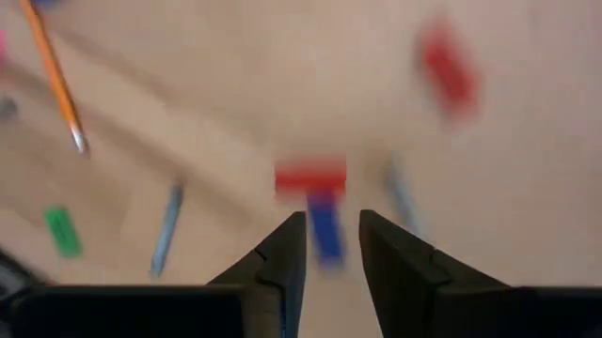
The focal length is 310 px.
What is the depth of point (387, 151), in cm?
20.4
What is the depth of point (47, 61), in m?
0.250
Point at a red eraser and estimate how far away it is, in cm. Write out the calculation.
Position in the image: (446, 62)
Edge pixels: (429, 29), (472, 113)
Size in pixels = sqrt((472 - 429)^2 + (113 - 29)^2) = 94 px
True size ≈ 5.9 cm
Depth = focal length * true size / size in pixels = 310 * 5.9 / 94 = 19.5 cm
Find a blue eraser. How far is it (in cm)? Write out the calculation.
Position in the image: (321, 203)
Edge pixels: (320, 195), (332, 264)
Size in pixels = sqrt((332 - 320)^2 + (264 - 195)^2) = 70 px
True size ≈ 5.3 cm
Depth = focal length * true size / size in pixels = 310 * 5.3 / 70 = 23.5 cm
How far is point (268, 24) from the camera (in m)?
0.207
